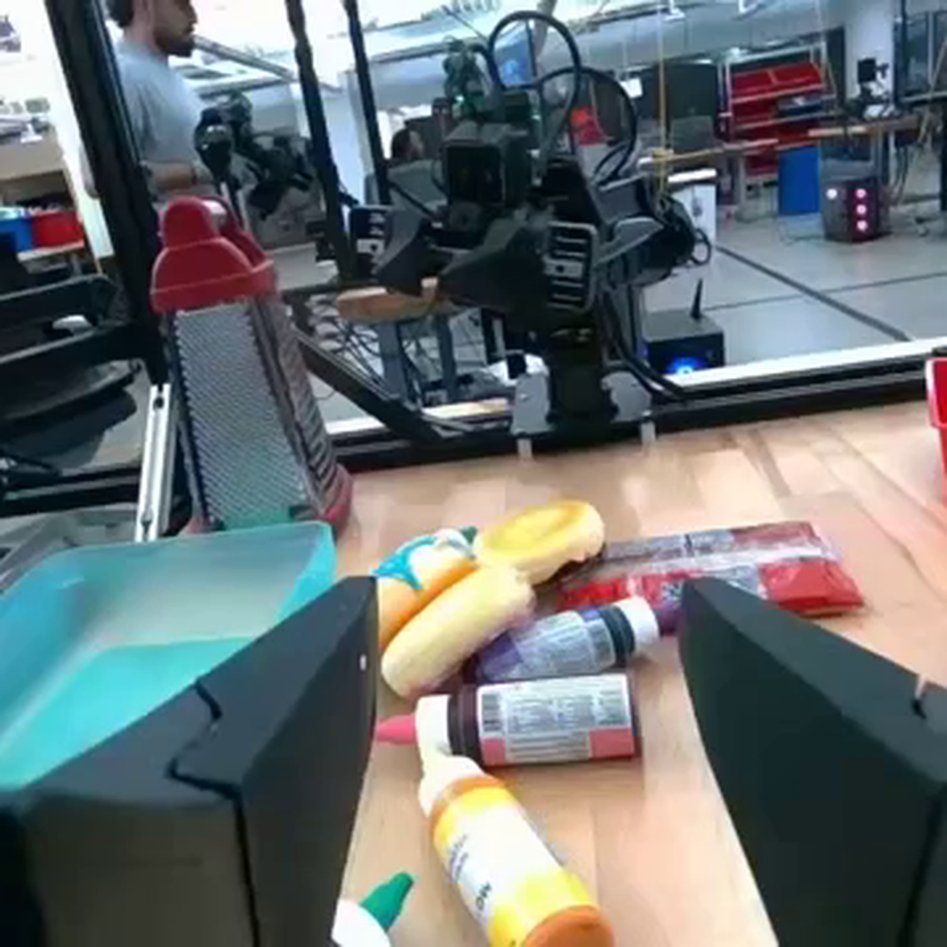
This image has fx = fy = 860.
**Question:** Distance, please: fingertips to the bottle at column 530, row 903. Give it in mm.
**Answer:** 194

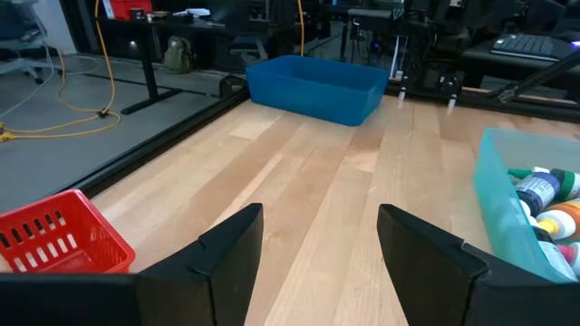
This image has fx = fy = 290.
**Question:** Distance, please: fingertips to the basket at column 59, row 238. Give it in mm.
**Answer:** 235

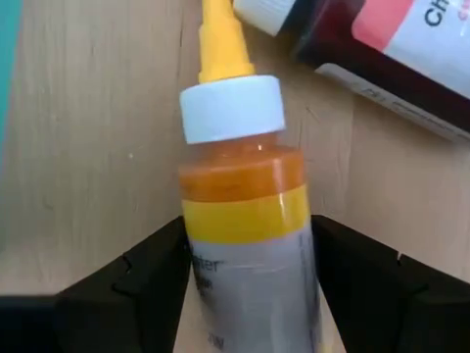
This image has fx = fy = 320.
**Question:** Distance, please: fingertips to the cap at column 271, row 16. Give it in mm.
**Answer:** 65

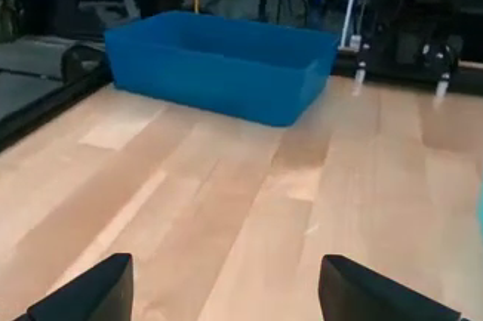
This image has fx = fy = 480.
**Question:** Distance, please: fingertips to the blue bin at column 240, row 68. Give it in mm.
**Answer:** 435

